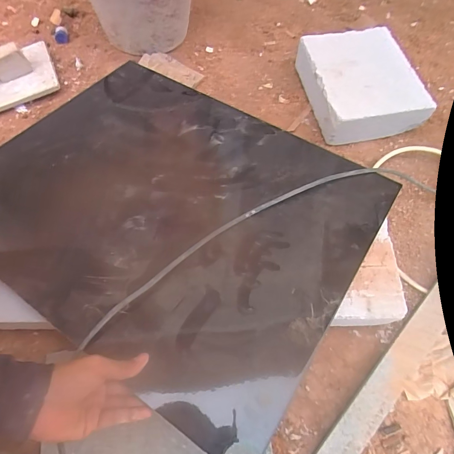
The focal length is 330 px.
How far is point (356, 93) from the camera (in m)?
0.669
